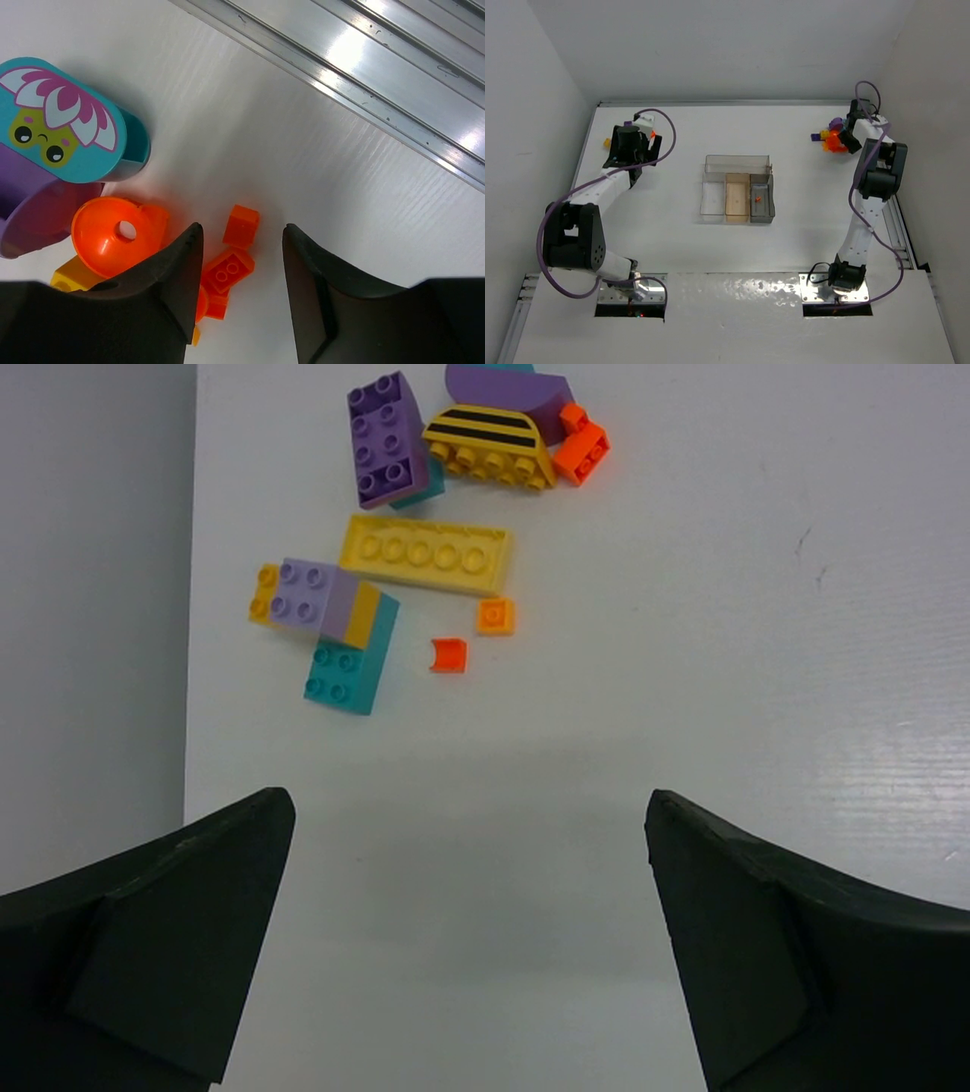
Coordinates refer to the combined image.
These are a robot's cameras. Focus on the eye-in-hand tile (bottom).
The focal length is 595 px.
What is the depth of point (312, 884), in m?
0.32
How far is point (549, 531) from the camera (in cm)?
29.1
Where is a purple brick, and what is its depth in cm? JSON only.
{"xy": [385, 434], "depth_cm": 28.1}
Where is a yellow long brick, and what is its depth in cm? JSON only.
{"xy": [425, 552], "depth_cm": 30.7}
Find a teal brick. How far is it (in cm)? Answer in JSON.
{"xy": [353, 660], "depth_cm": 30.0}
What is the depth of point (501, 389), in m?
0.27
